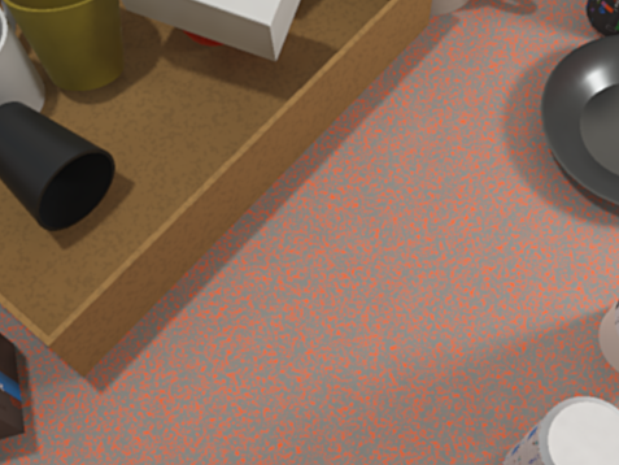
Compute the depth of the cup located at [38, 157] in camera coordinates. -> 58.5 centimetres
Compute the depth of point [227, 0] in camera coordinates. -> 58.2 centimetres
Compute the depth of point [201, 188] in camera coordinates. -> 56.6 centimetres
Compute the depth of point [406, 31] in camera coordinates. -> 67.8 centimetres
Compute the depth of point [66, 413] in camera coordinates. -> 58.2 centimetres
Compute the depth of point [165, 257] in camera coordinates. -> 57.9 centimetres
Let me check the distance from point [171, 289] to the cup located at [38, 157]. -> 13.0 centimetres
